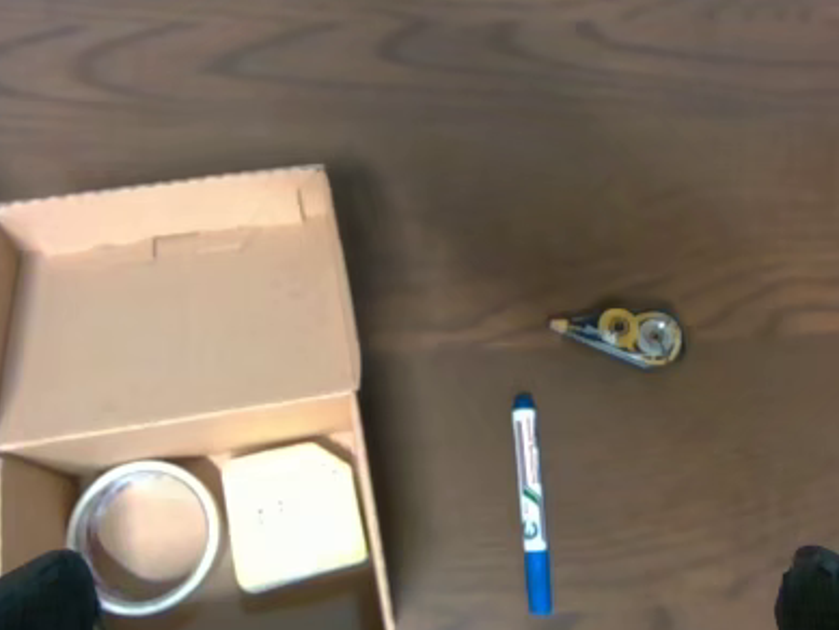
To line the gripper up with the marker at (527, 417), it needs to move 6.2 cm to the right.
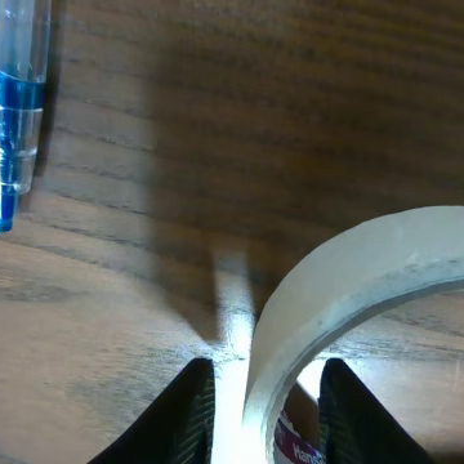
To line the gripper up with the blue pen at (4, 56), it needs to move 4.5 cm to the left.
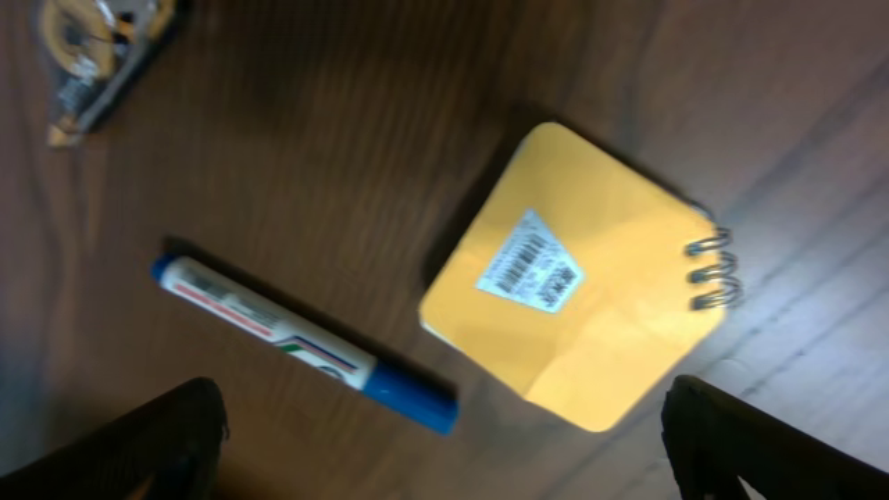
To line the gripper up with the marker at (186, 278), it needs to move 10.3 cm to the left.
